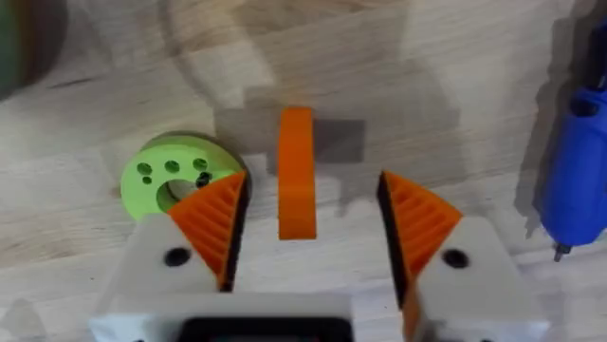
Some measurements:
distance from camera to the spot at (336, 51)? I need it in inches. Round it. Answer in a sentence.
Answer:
The spot at (336, 51) sits 9 in from the camera.
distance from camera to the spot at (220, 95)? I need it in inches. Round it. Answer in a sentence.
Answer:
The spot at (220, 95) sits 9 in from the camera.
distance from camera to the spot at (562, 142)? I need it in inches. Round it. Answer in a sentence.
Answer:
The spot at (562, 142) sits 9 in from the camera.
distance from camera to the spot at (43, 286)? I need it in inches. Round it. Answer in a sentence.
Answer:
The spot at (43, 286) sits 13 in from the camera.
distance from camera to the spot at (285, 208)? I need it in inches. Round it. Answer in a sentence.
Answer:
The spot at (285, 208) sits 7 in from the camera.
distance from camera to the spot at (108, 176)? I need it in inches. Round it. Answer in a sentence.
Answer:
The spot at (108, 176) sits 10 in from the camera.
